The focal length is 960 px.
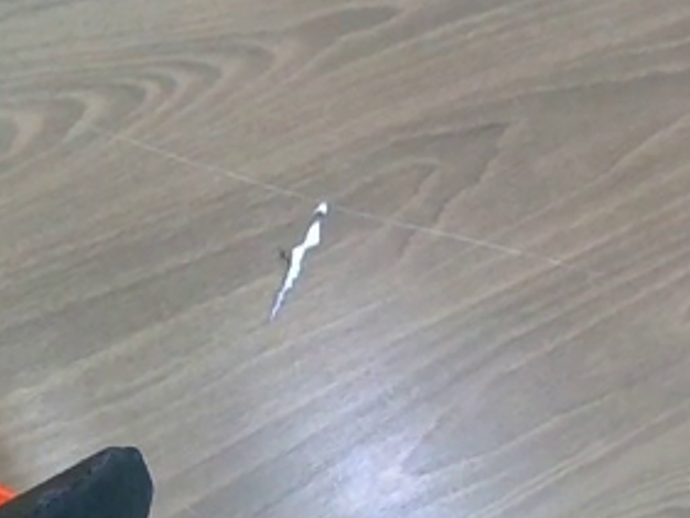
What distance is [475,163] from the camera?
390 millimetres

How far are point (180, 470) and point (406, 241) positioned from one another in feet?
0.396

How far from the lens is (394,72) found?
38.7 cm

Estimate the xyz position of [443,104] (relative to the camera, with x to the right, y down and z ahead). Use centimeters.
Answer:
(4.0, -6.1, 39.1)

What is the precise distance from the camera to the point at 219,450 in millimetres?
328

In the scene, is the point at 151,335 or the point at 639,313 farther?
the point at 639,313

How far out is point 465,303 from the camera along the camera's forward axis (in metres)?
0.374

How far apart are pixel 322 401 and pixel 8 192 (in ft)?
0.412

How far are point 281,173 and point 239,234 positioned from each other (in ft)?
0.095

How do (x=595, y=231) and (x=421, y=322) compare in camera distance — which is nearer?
(x=421, y=322)

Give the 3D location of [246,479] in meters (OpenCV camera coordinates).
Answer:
(-0.033, 0.076, 0.328)

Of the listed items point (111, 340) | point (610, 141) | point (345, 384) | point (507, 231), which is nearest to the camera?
point (111, 340)

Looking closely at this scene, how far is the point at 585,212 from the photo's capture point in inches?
15.90

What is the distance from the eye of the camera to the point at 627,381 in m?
0.391

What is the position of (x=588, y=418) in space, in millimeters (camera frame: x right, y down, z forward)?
(99, 65, 380)

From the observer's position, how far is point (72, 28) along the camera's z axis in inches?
13.62

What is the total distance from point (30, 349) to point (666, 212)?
26.9 centimetres

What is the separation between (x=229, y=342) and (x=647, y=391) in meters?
0.179

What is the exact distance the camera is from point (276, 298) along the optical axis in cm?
34.8

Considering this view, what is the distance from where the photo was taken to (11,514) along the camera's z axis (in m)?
0.113

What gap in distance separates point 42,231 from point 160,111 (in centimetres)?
6.0

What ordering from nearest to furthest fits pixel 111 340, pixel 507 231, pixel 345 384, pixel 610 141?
1. pixel 111 340
2. pixel 345 384
3. pixel 507 231
4. pixel 610 141

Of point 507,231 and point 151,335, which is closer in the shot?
point 151,335
